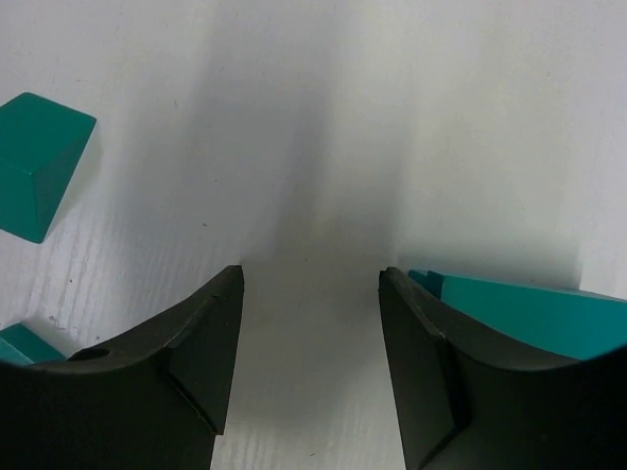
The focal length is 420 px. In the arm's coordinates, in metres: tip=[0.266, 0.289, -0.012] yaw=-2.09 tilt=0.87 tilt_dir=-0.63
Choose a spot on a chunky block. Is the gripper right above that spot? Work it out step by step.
Chunky block: pixel (23, 163)
Spot straight below the gripper: (307, 278)
Offset right in the picture ≈ -0.088 m
Offset up in the picture ≈ 0.039 m
Picture right, in the arm's axes = (cos(yaw), sin(yaw)) = (cos(-2.09), sin(-2.09)) = (-0.496, -0.868)
Picture up, in the arm's axes = (-sin(yaw), cos(yaw)) = (0.868, -0.496)
Move = offset right * picture right + offset up * picture up = -0.088 * (-0.496, -0.868) + 0.039 * (0.868, -0.496) = (0.077, 0.057) m
New position = tip + move = (0.266, 0.289) + (0.077, 0.057) = (0.343, 0.346) m
Distance to move = sqrt(0.077^2 + 0.057^2) = 0.096 m
Lined up (within 0.02 m)? 0.096 >= 0.02, so no
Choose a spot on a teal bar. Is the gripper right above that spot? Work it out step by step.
Teal bar: pixel (533, 316)
Spot straight below the gripper: (307, 278)
Offset right in the picture ≈ 0.066 m
Offset up in the picture ≈ -0.009 m
Picture right, in the arm's axes = (cos(yaw), sin(yaw)) = (cos(-2.09), sin(-2.09)) = (-0.496, -0.868)
Picture up, in the arm's axes = (-sin(yaw), cos(yaw)) = (0.868, -0.496)
Move = offset right * picture right + offset up * picture up = 0.066 * (-0.496, -0.868) + (-0.009) * (0.868, -0.496) = (-0.041, -0.053) m
New position = tip + move = (0.266, 0.289) + (-0.041, -0.053) = (0.225, 0.236) m
Distance to move = sqrt((-0.041)^2 + (-0.053)^2) = 0.067 m
Lined up (within 0.02 m)? 0.067 >= 0.02, so no
